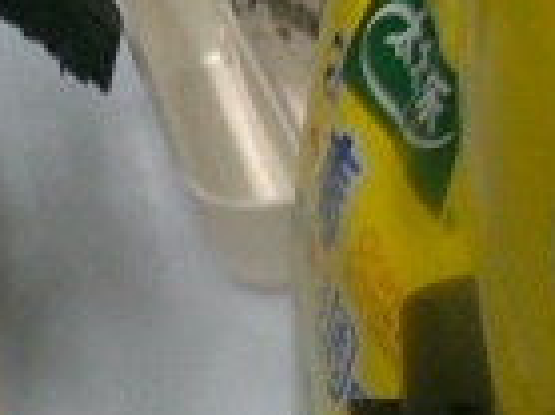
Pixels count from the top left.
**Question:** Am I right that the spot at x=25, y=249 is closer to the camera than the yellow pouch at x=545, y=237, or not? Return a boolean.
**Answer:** False

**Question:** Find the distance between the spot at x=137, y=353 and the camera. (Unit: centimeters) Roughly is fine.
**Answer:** Roughly 28 centimeters.

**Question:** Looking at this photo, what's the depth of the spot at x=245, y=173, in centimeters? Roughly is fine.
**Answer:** The camera is 33 centimeters from the spot at x=245, y=173.

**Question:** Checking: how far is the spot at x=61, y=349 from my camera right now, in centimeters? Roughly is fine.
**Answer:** Around 29 centimeters.

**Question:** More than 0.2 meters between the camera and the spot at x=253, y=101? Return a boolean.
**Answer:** True

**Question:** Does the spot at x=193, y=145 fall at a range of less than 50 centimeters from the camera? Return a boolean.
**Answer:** True

